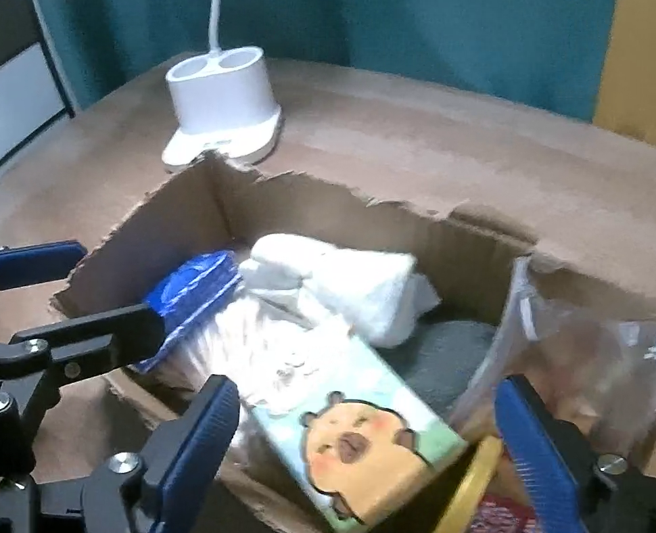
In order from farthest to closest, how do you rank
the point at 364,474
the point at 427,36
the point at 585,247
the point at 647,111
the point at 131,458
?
the point at 427,36
the point at 647,111
the point at 585,247
the point at 364,474
the point at 131,458

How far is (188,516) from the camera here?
0.238 feet

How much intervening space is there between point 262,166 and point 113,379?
229 millimetres

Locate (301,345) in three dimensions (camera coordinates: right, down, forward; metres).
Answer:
(-0.009, 0.026, 0.137)

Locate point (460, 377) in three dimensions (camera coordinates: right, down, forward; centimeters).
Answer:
(4.9, 4.2, 14.7)

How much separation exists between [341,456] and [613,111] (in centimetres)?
37.3

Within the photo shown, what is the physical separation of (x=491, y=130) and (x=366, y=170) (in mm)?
123

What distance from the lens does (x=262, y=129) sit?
0.345m

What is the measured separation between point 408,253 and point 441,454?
9.1 cm

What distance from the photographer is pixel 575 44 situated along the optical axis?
0.910 ft

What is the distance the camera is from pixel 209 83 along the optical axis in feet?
1.040

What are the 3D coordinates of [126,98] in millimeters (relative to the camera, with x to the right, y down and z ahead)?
(-287, -232, 500)

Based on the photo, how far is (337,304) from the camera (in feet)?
0.546

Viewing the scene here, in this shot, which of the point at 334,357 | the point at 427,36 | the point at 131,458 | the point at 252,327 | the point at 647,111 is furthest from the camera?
the point at 427,36

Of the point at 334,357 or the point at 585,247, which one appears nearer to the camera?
the point at 334,357

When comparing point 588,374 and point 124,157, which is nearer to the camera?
point 588,374

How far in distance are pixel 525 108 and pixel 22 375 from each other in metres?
0.420

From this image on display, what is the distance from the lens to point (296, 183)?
0.640ft

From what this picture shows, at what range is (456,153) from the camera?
309 mm

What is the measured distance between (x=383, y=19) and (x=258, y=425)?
39.8 cm

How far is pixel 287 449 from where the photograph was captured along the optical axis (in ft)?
0.377

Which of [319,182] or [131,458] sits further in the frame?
[319,182]

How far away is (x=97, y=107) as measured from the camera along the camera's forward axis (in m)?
0.508
